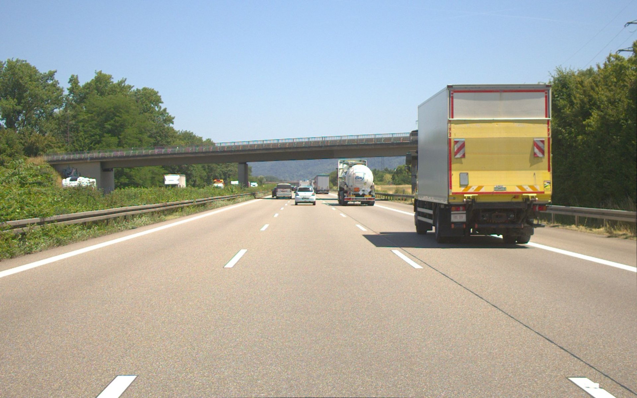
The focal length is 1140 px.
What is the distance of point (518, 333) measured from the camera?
38.3ft

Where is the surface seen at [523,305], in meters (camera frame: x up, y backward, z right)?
(-1.39, -14.38, 2.62)

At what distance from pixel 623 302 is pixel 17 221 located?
46.4 feet

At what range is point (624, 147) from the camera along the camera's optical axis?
4603 cm

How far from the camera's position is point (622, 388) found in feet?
27.9

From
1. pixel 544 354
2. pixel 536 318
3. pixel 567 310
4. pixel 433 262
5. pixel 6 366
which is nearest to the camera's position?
pixel 6 366

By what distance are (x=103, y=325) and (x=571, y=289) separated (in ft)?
24.6

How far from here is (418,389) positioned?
27.7 feet

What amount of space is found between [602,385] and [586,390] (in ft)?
1.07

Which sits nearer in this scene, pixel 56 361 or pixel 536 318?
pixel 56 361

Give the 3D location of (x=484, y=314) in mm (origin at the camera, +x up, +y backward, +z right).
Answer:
(-1401, -13412, 1982)

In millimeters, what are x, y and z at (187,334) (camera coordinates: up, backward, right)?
(-1398, -11425, -1291)

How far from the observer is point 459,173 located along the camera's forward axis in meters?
26.6

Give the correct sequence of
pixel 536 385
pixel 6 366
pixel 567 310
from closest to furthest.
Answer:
pixel 536 385
pixel 6 366
pixel 567 310

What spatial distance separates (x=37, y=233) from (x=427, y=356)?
16.2 m

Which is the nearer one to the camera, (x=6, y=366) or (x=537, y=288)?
(x=6, y=366)

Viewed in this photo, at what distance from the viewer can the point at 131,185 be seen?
5129cm

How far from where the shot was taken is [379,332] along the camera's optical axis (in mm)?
11633

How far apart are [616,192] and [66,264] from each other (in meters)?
31.2

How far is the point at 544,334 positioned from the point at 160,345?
391 centimetres

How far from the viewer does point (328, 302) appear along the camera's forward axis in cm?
1464

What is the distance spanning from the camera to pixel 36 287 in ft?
54.0
